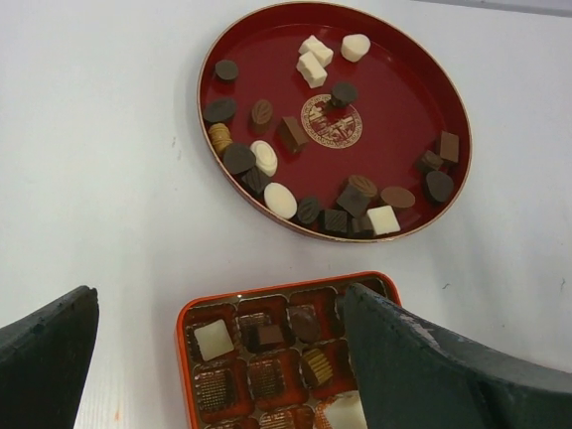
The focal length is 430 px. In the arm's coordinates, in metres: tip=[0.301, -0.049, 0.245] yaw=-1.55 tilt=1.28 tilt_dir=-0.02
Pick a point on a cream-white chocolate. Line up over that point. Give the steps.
Cream-white chocolate: pixel (310, 69)
Spot straight below the gripper: (190, 358)
Gap right in the image ≈ 0.128 m
Gap up in the image ≈ 0.315 m
Image right, in the arm's axes = (cos(yaw), sin(yaw)) = (cos(-1.55), sin(-1.55)) = (0.021, -1.000)
Image up, in the arm's axes = (-sin(yaw), cos(yaw)) = (1.000, 0.021)
Move = gap right × image right + gap up × image up = 0.128 × (0.021, -1.000) + 0.315 × (1.000, 0.021) = (0.318, -0.121) m
New position = tip + move = (0.301, -0.049) + (0.318, -0.121) = (0.619, -0.170) m
Distance to move = √(0.318² + (-0.121)²) = 0.340 m
Lined up before moving (within 0.02 m)? 0.340 ≥ 0.02, so no
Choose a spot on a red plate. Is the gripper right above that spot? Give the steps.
Red plate: pixel (409, 106)
Spot straight below the gripper: (190, 358)
Gap right in the image ≈ 0.251 m
Gap up in the image ≈ 0.291 m
Image right, in the arm's axes = (cos(yaw), sin(yaw)) = (cos(-1.55), sin(-1.55)) = (0.021, -1.000)
Image up, in the arm's axes = (-sin(yaw), cos(yaw)) = (1.000, 0.021)
Move = gap right × image right + gap up × image up = 0.251 × (0.021, -1.000) + 0.291 × (1.000, 0.021) = (0.296, -0.245) m
New position = tip + move = (0.301, -0.049) + (0.296, -0.245) = (0.597, -0.294) m
Distance to move = √(0.296² + (-0.245)²) = 0.384 m
Lined up (within 0.02 m)? 0.384 ≥ 0.02, so no
